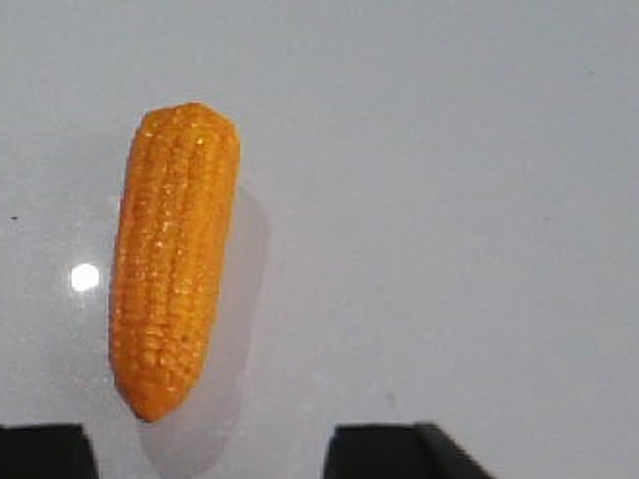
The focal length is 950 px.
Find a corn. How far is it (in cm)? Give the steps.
Position in the image: (186, 148)
Endpoints: (117, 254), (221, 268)
Size in the image = sqrt((221 - 117)^2 + (268 - 254)^2) = 105 px
Real size: about 4.1 cm
Depth = focal length * real size / size in the image = 950 * 4.1 / 105 = 37.1 cm
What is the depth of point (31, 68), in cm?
48.1
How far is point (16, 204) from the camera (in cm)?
43.6
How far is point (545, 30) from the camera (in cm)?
45.6
